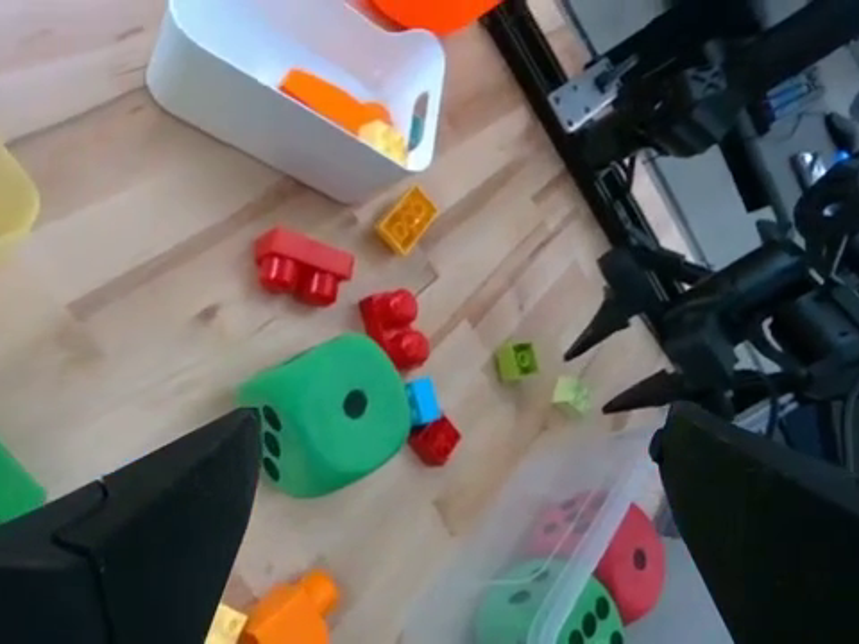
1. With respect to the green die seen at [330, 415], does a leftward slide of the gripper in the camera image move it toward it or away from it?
Toward it
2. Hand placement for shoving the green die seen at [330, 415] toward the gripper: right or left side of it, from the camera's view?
Left
